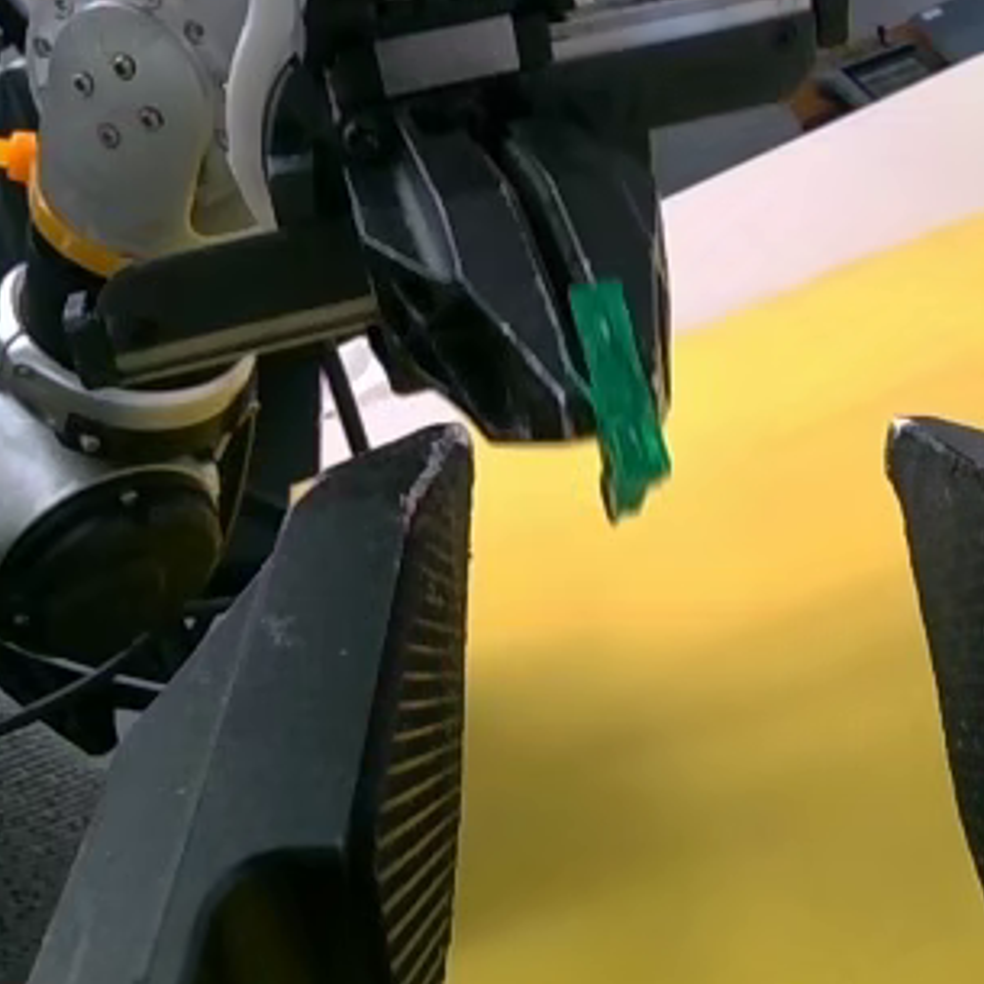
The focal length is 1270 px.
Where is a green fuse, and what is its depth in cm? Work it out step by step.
Pixel: (624, 408)
Opposite edges: (602, 281), (641, 504)
Size in pixels = √((641 − 602)² + (504 − 281)²) = 226 px
Real size ≈ 2.2 cm
Depth = focal length × real size ÷ size in pixels = 1270 × 2.2 ÷ 226 = 12.4 cm
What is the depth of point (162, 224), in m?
0.285
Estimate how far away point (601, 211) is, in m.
0.155
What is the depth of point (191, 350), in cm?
18.1
